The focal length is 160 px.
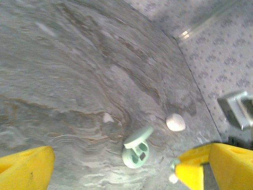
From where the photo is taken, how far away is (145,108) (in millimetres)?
354

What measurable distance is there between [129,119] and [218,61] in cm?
65.9

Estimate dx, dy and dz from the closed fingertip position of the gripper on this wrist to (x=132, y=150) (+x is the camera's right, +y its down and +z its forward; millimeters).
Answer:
(6, 53, 157)

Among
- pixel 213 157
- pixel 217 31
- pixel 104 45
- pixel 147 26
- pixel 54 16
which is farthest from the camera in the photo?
pixel 217 31

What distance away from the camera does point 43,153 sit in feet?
0.275

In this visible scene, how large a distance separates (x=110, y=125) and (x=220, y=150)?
0.653 feet

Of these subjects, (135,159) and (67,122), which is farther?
(135,159)

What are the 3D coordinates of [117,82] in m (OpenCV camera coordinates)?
(-0.023, -0.026, 0.324)

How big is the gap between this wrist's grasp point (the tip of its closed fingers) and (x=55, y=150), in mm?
133

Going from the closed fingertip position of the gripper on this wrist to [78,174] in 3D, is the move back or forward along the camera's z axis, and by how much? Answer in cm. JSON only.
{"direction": "forward", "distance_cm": 9.9}

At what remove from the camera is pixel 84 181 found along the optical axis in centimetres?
19.4

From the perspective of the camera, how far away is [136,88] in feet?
1.199

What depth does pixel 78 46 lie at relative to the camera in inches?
11.42

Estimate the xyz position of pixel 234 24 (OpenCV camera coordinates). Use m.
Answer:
(0.491, -0.330, 0.711)

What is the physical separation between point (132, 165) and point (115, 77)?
176 mm

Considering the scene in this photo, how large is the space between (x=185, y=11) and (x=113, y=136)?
0.705 metres

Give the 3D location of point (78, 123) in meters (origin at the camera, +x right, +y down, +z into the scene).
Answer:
(-0.072, 0.040, 0.223)

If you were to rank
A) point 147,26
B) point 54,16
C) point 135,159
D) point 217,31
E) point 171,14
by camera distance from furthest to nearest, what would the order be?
point 217,31 > point 171,14 > point 147,26 > point 54,16 > point 135,159

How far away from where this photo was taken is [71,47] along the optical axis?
277 mm

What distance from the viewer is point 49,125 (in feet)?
0.635

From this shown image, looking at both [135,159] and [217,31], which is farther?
[217,31]

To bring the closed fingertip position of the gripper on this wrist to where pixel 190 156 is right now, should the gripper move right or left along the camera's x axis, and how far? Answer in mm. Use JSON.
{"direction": "right", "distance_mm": 80}

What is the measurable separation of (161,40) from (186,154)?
54.8cm

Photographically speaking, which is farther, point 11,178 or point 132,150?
point 132,150

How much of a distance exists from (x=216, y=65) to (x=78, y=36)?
0.697m

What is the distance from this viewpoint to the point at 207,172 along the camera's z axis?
0.164 m

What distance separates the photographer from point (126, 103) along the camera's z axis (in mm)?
318
